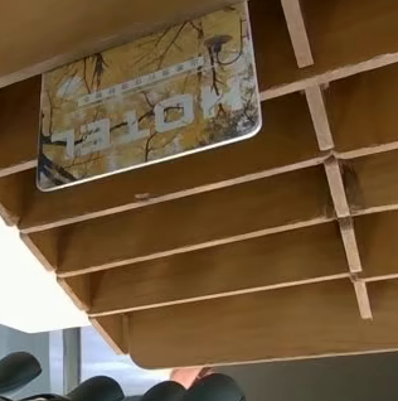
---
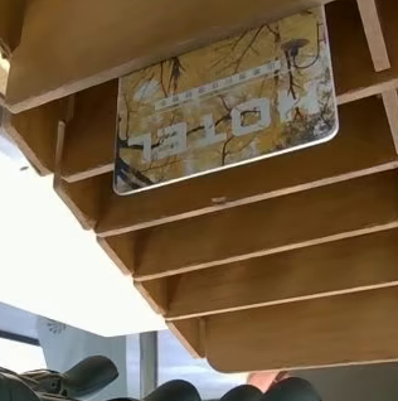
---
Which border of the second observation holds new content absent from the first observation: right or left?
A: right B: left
B: left

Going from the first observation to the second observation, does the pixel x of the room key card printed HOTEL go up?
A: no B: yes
B: yes

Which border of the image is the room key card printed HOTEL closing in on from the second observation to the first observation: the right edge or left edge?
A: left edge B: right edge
A: left edge

